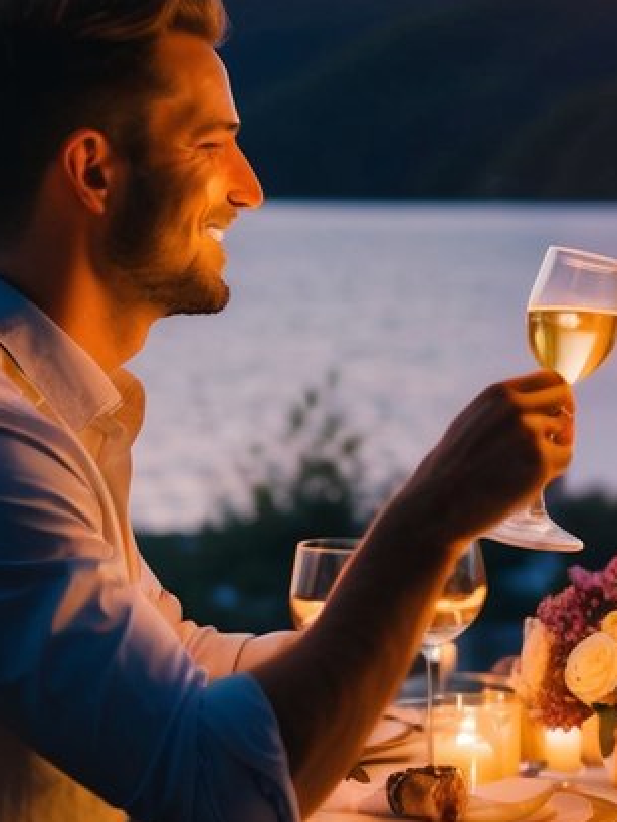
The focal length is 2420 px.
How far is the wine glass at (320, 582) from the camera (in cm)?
216.8
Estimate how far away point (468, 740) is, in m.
2.383
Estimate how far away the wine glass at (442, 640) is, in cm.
213.7
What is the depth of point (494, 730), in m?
2.402
